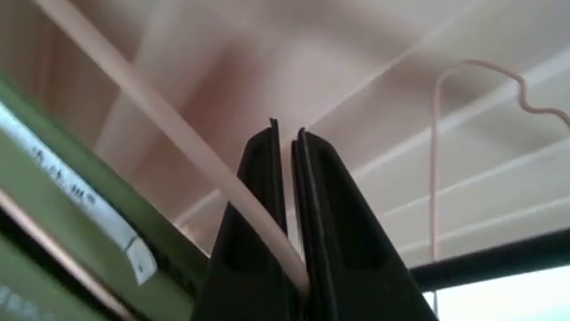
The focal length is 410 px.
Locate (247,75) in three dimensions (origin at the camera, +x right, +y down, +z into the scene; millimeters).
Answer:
(-47, -106, 514)

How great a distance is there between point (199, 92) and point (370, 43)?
225 mm

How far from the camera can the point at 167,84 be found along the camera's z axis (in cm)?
52.5

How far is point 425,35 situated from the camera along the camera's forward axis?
1.529ft

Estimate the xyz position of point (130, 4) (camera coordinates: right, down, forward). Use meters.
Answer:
(-0.159, -0.161, 0.410)

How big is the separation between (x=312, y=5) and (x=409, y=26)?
0.370 feet

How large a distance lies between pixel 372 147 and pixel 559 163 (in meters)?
0.339

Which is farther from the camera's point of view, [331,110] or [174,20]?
[331,110]

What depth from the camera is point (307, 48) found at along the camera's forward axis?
474 millimetres

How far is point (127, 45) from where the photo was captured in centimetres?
46.1

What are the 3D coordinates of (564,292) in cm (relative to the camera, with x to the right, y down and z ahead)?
(60.4, 28.7, 91.5)

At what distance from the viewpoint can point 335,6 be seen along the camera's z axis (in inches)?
16.61

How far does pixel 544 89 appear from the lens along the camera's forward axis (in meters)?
0.580

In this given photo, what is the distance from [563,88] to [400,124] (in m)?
0.217

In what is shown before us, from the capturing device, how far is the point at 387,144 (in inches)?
26.86

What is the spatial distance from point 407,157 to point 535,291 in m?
0.523

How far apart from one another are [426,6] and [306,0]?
0.409 feet

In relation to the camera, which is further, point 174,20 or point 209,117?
point 209,117

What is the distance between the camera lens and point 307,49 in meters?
0.476

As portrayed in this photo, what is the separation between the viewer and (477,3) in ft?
1.398
